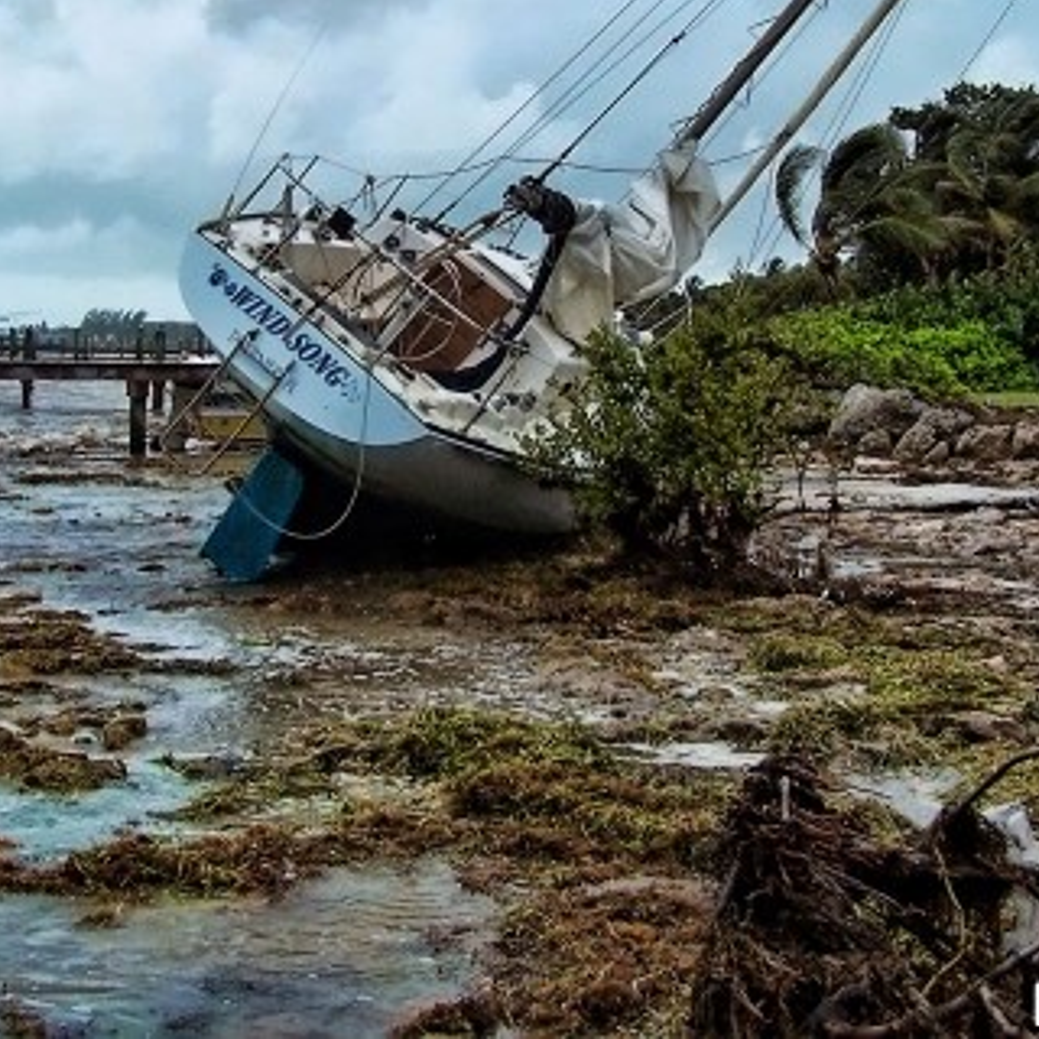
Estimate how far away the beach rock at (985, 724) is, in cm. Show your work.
Edges: (951, 725), (1019, 725)
Actual size ~ 36.7 cm
Apparent size = 1019 - 951 = 68 px
Focal length ~ 1790 px
Distance = focal length * actual size / apparent size = 1790 * 36.7 / 68 = 966.1 cm
